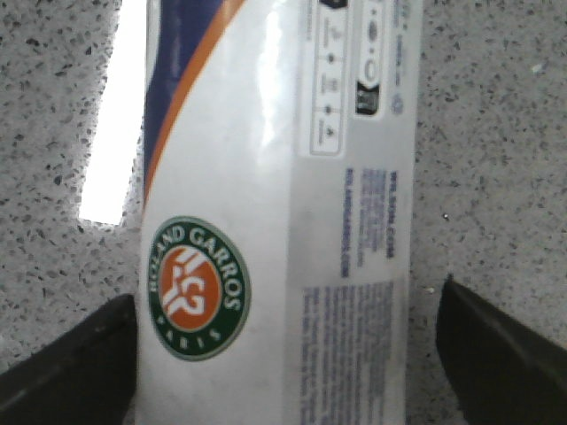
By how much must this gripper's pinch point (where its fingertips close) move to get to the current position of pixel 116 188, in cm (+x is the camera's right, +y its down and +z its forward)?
(-5.9, -3.7, 3.4)

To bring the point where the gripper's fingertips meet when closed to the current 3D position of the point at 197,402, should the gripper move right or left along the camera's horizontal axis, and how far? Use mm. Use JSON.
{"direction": "left", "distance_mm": 19}

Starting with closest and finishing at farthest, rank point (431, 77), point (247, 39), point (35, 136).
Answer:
point (247, 39), point (35, 136), point (431, 77)

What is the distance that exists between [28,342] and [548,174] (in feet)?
0.680

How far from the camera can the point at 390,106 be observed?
8.9 cm

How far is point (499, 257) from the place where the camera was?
0.590 ft

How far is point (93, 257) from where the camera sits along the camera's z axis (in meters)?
0.151

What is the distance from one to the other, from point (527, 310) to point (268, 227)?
0.154m

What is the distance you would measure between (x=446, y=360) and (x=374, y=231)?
0.047 meters

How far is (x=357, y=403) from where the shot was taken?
88 millimetres

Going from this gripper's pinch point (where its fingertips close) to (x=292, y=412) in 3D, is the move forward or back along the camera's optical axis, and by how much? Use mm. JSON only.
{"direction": "back", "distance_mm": 36}

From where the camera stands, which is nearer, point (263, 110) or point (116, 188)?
point (263, 110)

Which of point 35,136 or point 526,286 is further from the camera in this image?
point 526,286

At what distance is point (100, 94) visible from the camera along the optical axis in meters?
0.149

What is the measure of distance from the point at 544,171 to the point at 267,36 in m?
0.154

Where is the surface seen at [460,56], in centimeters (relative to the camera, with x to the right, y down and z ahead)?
(7.0, -5.7, 17.3)

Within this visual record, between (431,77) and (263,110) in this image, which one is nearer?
(263,110)

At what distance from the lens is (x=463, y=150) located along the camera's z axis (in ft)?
0.573

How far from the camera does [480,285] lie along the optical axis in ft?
0.586

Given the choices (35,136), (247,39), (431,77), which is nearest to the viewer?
(247,39)

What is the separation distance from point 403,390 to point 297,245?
0.046 metres

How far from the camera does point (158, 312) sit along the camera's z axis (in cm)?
8.6

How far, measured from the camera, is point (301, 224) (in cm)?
7.9

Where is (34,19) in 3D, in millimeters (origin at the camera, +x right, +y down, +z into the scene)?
(-81, -60, 145)

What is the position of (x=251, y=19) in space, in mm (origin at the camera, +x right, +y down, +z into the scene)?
(-5, -32, 76)

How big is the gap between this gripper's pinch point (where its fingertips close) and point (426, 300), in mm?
80

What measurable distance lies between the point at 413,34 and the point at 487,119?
3.92 inches
